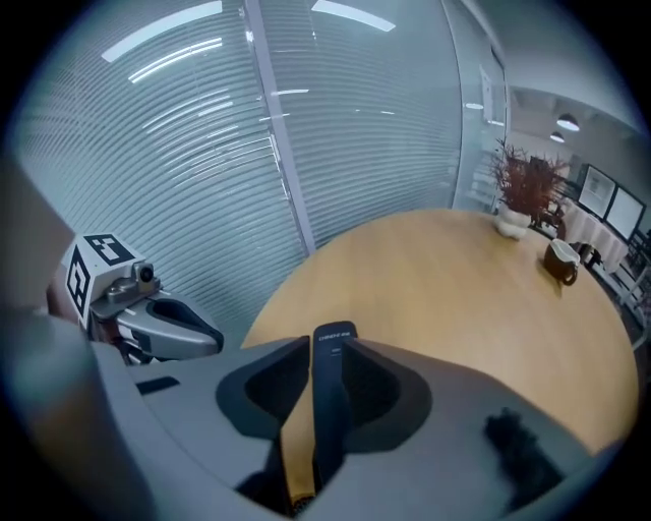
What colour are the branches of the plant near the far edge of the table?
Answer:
The branches are reddish-brown.
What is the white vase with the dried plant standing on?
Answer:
The white vase is standing on the table.
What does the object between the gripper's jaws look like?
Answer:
It is a long, narrow black object.
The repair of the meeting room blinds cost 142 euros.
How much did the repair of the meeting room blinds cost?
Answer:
The repair cost 142 euros.
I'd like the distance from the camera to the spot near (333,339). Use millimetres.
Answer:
The depth is 147 mm.
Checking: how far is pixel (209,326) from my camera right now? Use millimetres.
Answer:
About 128 mm.
